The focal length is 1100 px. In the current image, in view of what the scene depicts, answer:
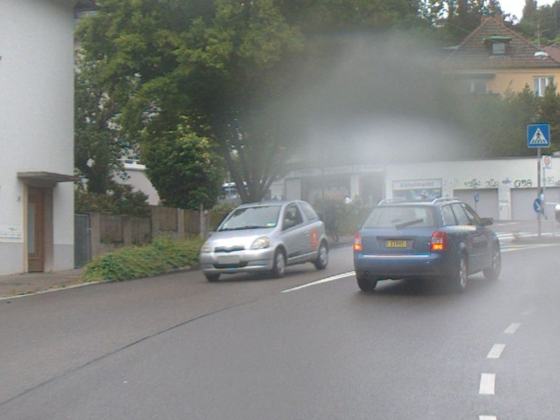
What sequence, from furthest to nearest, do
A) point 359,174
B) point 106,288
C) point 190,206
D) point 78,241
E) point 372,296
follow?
point 359,174
point 190,206
point 78,241
point 106,288
point 372,296

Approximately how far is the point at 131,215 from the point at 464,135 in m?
34.4

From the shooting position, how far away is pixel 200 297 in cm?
1780

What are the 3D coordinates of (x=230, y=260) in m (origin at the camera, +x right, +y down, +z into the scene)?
(-0.97, 0.95, 21.84)

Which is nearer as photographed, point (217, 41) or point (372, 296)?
point (372, 296)

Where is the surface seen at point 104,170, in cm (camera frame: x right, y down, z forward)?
(-596, -128, 3739)

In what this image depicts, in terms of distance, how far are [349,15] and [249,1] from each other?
3015 mm

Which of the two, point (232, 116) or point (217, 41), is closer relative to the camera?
point (217, 41)

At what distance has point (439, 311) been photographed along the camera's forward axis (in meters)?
14.7

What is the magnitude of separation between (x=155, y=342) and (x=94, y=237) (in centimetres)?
2009

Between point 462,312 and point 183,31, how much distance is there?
1826 cm

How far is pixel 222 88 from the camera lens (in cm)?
3107

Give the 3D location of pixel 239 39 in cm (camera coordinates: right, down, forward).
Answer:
(-112, -446, 3004)

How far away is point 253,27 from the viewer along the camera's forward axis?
28829mm

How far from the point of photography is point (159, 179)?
142 feet

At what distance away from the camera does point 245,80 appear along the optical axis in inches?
1255

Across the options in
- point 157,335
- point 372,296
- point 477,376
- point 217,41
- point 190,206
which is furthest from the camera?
point 190,206

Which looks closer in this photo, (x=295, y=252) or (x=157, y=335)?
(x=157, y=335)

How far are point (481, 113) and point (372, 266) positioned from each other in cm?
5067

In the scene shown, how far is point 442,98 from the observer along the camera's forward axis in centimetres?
6705

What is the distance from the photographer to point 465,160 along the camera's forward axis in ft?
196

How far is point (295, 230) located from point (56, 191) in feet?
29.6

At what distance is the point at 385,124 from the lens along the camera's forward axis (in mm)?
66957
